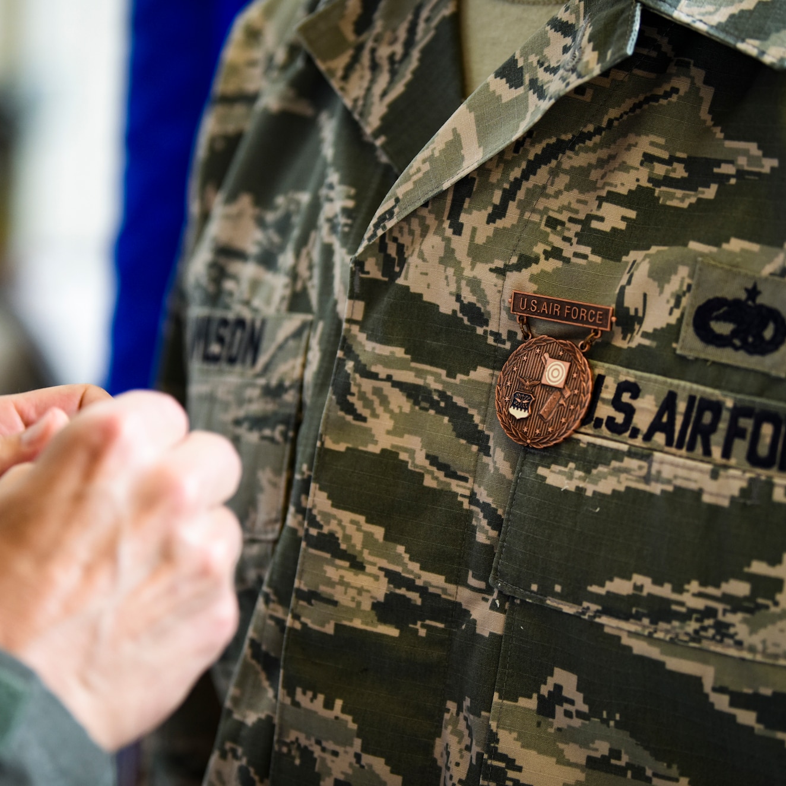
[INFO] the bronze medal camera distance: 415 mm
[INFO] camera depth of the surface at column 411, row 48: 499 mm
[INFO] closest to lens, the surface at column 351, row 172 or the "u.s. air force" tape: The "u.s. air force" tape
[INFO] estimated depth of the chest pocket seen at column 717, row 523: 391 mm
[INFO] the surface at column 351, row 172 → the "u.s. air force" tape seen at column 749, row 432 length: 199 mm
[INFO] the surface at column 604, row 431 z-depth: 409 mm
